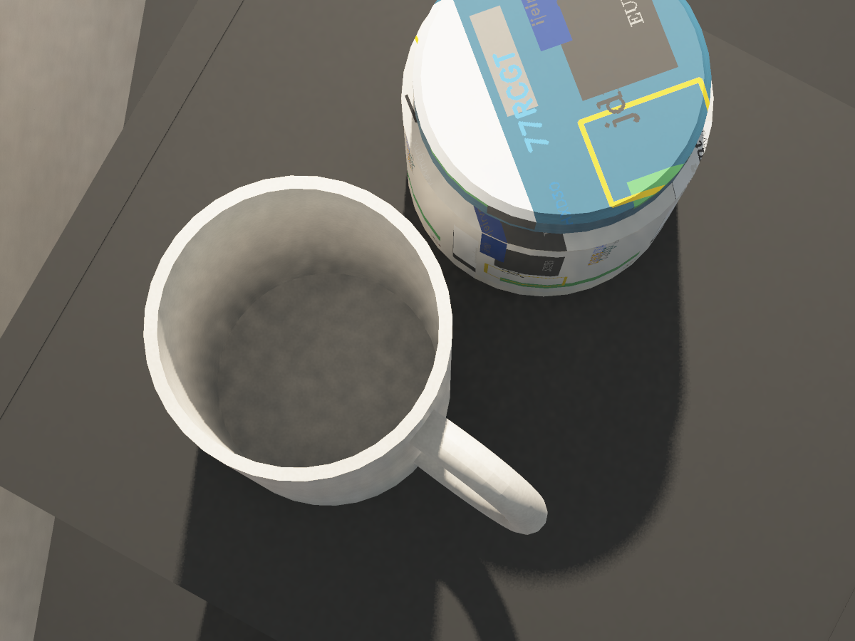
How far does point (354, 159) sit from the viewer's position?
53.0cm

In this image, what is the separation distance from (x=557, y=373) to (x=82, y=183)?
0.68m

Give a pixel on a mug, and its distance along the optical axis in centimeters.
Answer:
(318, 350), 51.7 centimeters

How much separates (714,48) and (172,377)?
205 millimetres

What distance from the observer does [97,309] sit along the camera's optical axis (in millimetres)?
524

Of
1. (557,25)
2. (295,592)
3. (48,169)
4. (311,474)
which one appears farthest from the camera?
(48,169)

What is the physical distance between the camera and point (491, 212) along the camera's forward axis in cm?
43.9

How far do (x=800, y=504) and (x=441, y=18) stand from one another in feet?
0.58

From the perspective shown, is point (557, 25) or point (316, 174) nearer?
point (557, 25)

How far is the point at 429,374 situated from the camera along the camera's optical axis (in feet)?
1.69

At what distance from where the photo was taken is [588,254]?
458 millimetres

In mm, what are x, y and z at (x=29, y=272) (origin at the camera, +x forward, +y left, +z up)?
(1044, 228, 28)

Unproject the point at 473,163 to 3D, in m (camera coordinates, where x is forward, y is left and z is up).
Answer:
(0.432, -0.011, 0.037)

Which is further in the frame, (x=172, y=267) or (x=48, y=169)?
(x=48, y=169)

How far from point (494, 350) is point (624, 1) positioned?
12.2 centimetres

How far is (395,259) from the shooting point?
0.46 m

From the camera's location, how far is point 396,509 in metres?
0.52

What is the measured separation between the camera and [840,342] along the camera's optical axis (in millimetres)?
521
